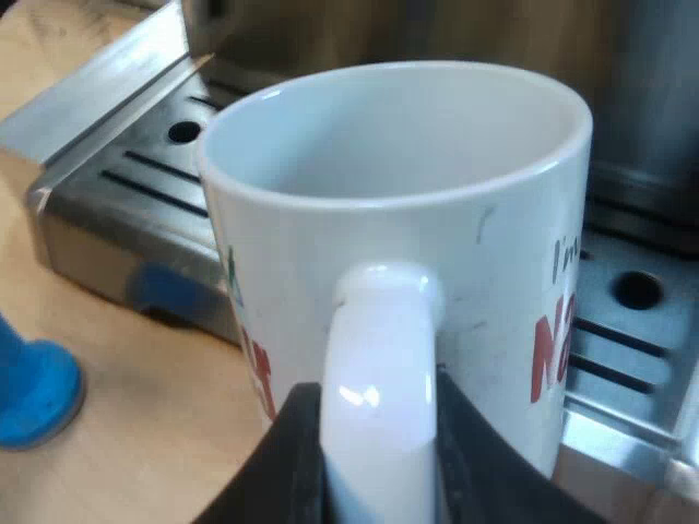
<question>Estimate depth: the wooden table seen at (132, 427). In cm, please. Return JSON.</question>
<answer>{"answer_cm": 29.4}</answer>
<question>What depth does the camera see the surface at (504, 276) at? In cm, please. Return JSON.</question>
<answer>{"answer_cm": 12.8}</answer>
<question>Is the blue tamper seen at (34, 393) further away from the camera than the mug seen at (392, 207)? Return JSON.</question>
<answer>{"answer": true}</answer>
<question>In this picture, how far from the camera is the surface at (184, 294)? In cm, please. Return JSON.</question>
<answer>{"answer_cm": 28.7}</answer>
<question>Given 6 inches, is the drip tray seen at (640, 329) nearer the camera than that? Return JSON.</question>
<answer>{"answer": false}</answer>
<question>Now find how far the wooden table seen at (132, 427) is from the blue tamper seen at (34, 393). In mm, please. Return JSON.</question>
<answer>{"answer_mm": 43}</answer>
